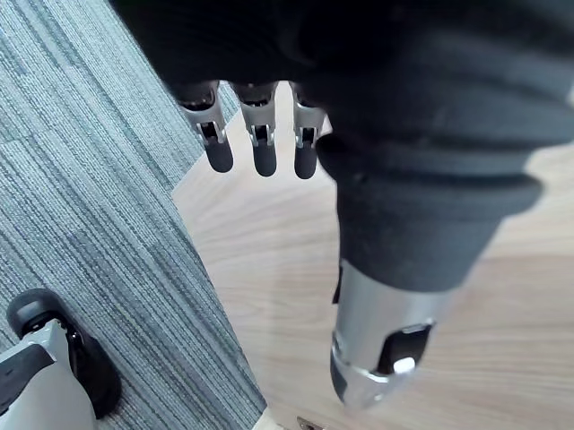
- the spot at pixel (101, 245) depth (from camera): 42.1 cm
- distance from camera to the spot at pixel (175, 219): 49.4 cm
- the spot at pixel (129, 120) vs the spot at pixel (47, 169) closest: The spot at pixel (47, 169)
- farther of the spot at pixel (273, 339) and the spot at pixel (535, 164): The spot at pixel (273, 339)
